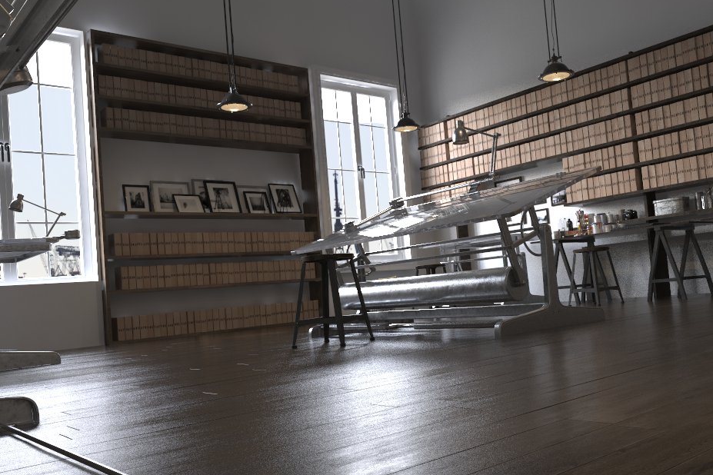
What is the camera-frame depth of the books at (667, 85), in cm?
656.1
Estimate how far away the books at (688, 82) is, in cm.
640.5
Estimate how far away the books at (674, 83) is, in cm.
651.5
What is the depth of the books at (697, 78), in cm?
635.5
